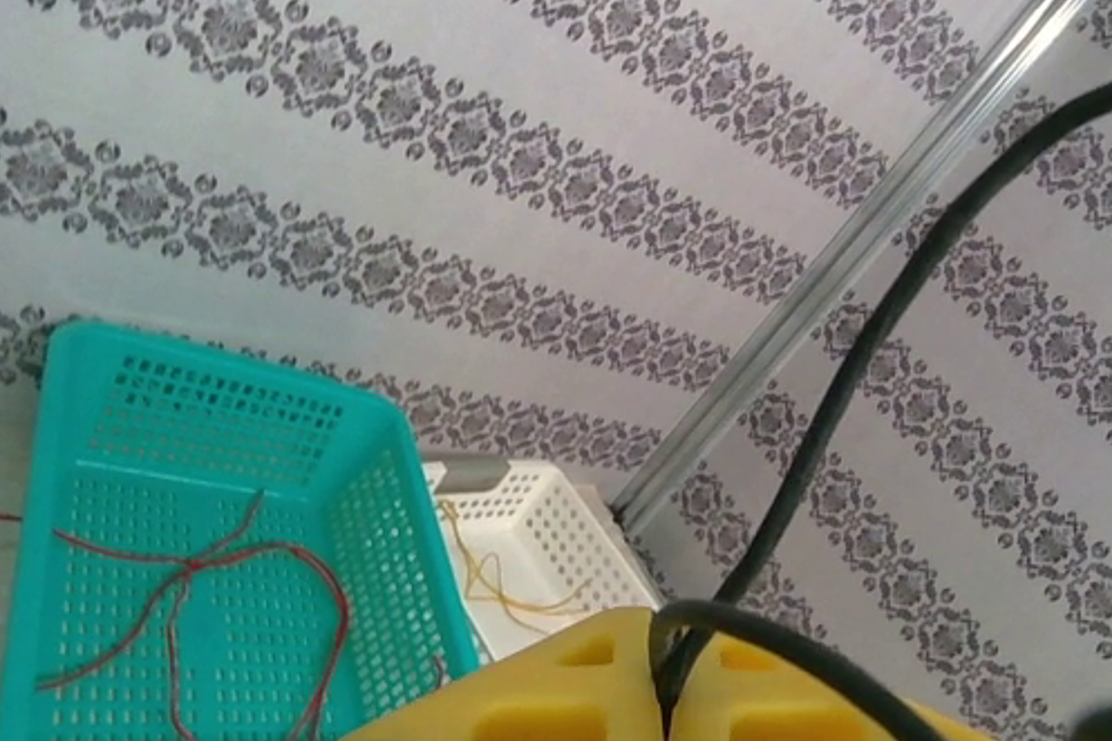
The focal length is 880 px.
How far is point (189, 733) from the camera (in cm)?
52.5
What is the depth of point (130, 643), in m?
0.549
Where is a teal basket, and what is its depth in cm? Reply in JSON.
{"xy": [162, 437], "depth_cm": 65.5}
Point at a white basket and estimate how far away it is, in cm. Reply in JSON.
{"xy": [553, 542], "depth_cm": 86.0}
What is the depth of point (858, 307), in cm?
95.4
